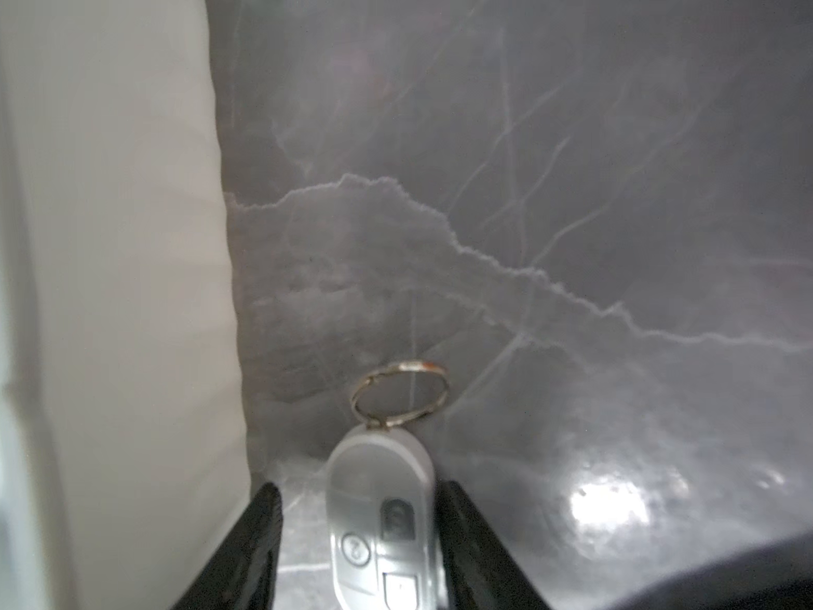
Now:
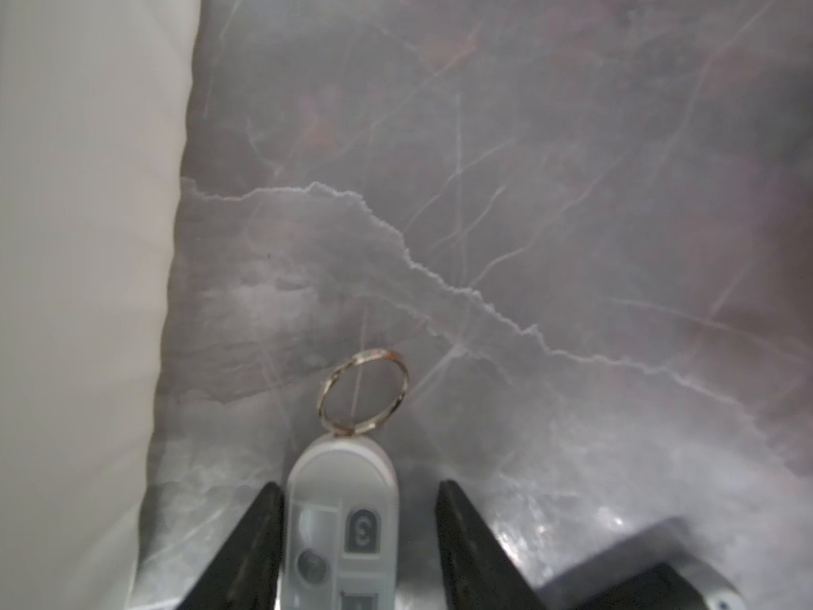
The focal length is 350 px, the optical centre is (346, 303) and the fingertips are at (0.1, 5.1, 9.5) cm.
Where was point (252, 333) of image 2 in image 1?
[305, 336]
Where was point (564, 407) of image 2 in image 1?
[663, 397]
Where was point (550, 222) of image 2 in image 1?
[636, 171]
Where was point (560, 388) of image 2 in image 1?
[656, 375]
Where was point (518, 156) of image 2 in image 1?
[586, 94]
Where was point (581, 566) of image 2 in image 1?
[692, 574]
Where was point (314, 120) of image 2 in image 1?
[338, 103]
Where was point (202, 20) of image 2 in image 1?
[211, 25]
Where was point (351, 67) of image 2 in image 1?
[371, 32]
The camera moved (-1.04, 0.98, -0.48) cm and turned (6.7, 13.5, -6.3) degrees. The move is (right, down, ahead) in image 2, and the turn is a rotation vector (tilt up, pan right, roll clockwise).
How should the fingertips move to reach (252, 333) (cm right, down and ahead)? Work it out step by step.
In image 1: (305, 336)
Lens distortion: small
Without the rotation = (305, 336) rotated by (-6.7, -13.5, 6.3) degrees = (210, 371)
Parallax in x = 210 - 252 = -42 px
Pixels from centre = 210 - 346 = -136 px
Depth = (focal length * move right - pixels from centre * move ahead) / parallax = (350 * (-1.04) - (-136) * (-0.48)) / (-42) = (-364 - 65.28) / (-42) = -429.28 / (-42) = 10.2 cm
Right of the camera = (x - centre x) * depth / focal length = (252 - 346) * 10.2 / 350 = -2.7 cm
Down from the camera = (y - centre y) * depth / focal length = (333 - 303) * 10.2 / 350 = 0.9 cm
Offset = (right, down, depth) - fingertips = (-2.7, 0.9, 10.2) - (0.1, 5.1, 9.5) = (-2.8, -4.2, 0.7) cm
Would the fingertips close on that exact spot? no
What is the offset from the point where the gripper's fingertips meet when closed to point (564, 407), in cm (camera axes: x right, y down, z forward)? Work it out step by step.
In image 1: (663, 397)
Lens distortion: small
Without the rotation = (663, 397) rotated by (-6.7, -13.5, 6.3) degrees = (534, 450)
Parallax in y = 450 - 407 = 43 px
Pixels from centre = 450 - 303 = 147 px
Depth = (focal length * move down - pixels from centre * move ahead) / parallax = (350 * 0.98 - 147 * (-0.48)) / 43 = (343 - (-70.56)) / 43 = 413.56 / 43 = 9.6 cm
Right of the camera ≈ 6.0 cm
Down from the camera ≈ 2.7 cm
Offset = (right, down, depth) - fingertips = (6.0, 2.7, 9.6) - (0.1, 5.1, 9.5) = (5.9, -2.4, 0.1) cm
Would the fingertips close on that exact spot? no
